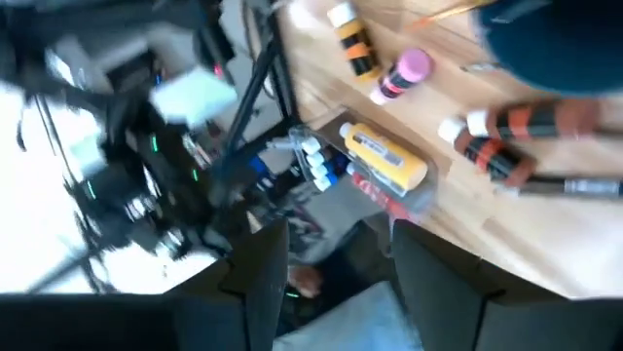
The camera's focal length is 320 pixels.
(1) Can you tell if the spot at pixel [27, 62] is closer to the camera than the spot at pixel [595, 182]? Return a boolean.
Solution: false
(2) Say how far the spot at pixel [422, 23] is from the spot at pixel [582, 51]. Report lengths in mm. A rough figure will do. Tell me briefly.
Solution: They're about 211 mm apart.
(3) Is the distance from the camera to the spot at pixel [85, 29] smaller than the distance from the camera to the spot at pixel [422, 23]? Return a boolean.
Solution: false
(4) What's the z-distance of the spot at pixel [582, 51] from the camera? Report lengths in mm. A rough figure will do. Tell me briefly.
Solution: Roughly 146 mm.
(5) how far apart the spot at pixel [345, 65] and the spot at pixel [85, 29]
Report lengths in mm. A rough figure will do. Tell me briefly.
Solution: That's roughly 391 mm.
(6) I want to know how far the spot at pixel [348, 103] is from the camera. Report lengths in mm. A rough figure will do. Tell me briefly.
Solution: That's 559 mm.
